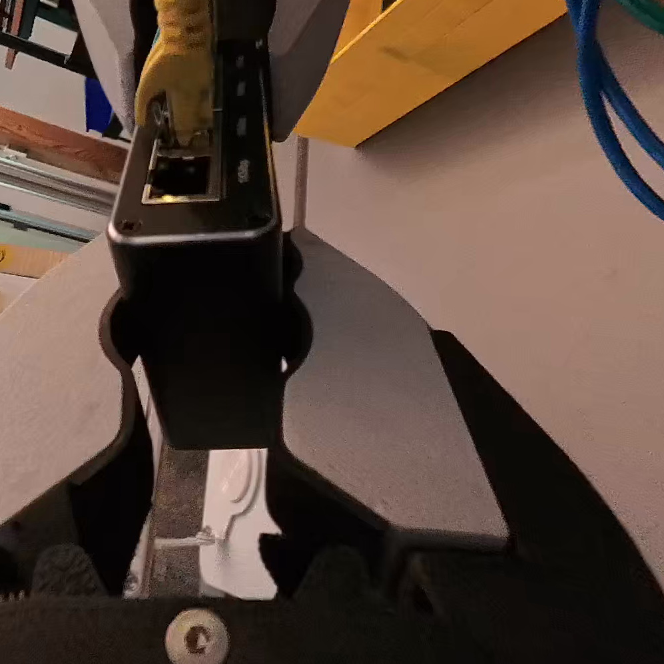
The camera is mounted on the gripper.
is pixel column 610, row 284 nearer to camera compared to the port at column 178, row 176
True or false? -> False.
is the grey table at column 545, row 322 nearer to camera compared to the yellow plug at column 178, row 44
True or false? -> False.
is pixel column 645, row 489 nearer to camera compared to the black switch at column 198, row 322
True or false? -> False.
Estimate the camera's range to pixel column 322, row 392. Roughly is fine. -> 8 centimeters, roughly.
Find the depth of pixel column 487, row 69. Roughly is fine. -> The depth is 42 centimeters.
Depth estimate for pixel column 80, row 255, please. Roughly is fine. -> Estimated at 10 centimeters.
